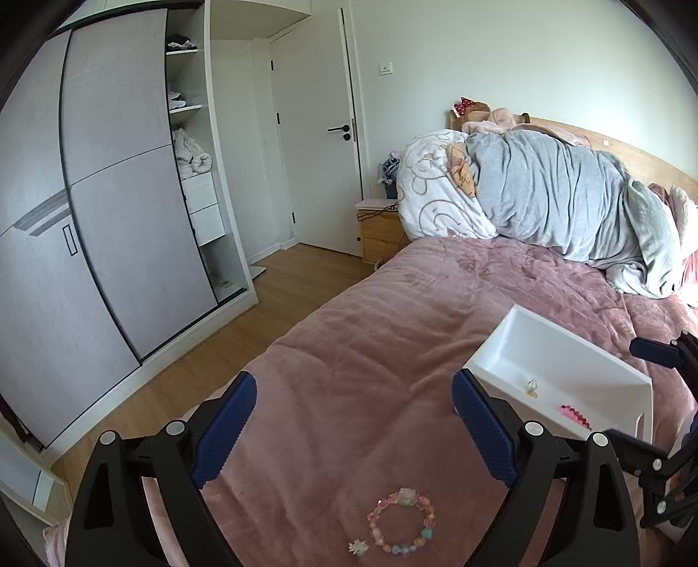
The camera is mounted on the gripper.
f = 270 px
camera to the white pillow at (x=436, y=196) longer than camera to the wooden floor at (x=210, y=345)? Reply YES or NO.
NO
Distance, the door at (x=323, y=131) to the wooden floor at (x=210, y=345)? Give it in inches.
65.1
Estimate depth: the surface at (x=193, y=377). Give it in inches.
45.9
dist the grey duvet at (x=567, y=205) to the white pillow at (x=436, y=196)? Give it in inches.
17.9
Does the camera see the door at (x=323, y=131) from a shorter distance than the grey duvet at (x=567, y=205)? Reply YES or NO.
NO
